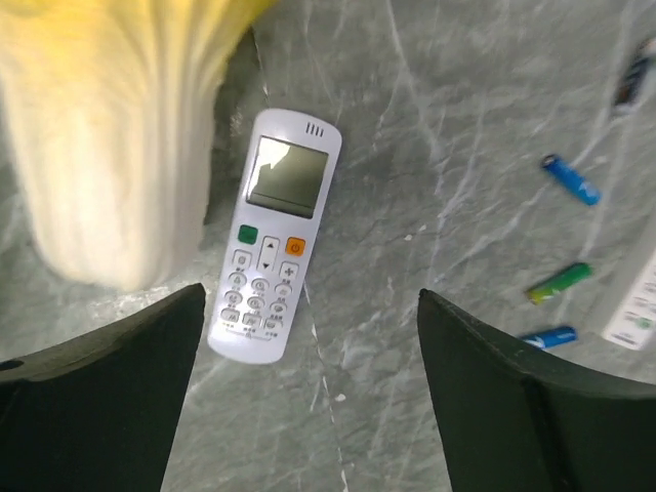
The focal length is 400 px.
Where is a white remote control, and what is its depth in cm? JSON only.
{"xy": [294, 148], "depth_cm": 20.7}
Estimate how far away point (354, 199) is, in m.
0.240
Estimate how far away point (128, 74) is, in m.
0.136
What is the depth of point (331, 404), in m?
0.281
